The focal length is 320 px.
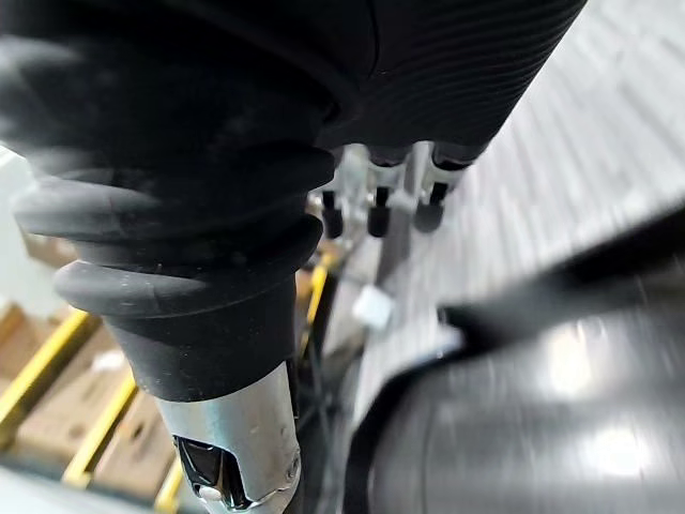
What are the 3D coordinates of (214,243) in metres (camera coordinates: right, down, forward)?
(-0.023, -0.005, 0.061)

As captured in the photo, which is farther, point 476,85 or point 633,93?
point 633,93

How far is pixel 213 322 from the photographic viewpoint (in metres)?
0.070

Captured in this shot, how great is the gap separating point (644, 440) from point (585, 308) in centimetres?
6.9

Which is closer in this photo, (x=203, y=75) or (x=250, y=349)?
(x=203, y=75)

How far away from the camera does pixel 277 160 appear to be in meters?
0.061

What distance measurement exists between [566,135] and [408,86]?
3.848 feet

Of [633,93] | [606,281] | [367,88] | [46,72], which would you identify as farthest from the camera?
[633,93]

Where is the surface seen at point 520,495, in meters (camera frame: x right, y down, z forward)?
(0.095, 0.115, 0.162)

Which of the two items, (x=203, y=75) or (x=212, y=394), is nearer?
(x=203, y=75)

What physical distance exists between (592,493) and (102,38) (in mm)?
211

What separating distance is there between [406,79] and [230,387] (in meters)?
0.082

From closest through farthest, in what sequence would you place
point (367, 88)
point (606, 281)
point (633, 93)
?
point (367, 88) < point (606, 281) < point (633, 93)

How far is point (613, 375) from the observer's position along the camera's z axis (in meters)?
0.151

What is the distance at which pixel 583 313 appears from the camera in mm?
177

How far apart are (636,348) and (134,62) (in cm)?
20.8

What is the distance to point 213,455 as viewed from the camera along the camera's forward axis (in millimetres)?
86

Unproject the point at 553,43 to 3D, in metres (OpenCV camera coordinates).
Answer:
(0.045, -0.046, 0.065)

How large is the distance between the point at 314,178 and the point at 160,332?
0.046 meters

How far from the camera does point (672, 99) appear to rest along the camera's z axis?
0.710m

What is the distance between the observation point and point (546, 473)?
0.514 feet

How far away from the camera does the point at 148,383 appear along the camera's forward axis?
0.077m

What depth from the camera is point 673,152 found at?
0.666m
